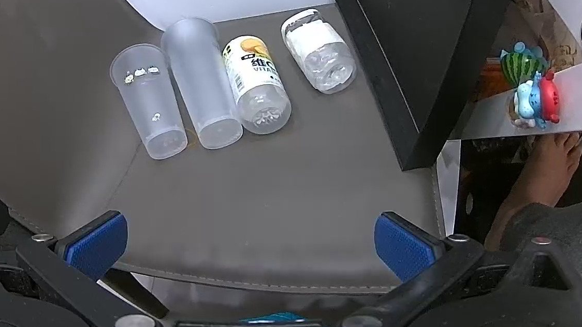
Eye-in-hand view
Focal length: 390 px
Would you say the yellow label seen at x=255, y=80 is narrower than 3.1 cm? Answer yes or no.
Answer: No
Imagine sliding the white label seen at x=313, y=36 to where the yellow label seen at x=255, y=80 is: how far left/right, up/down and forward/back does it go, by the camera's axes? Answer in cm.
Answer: left by 7.0, down by 5.5, back by 1.6
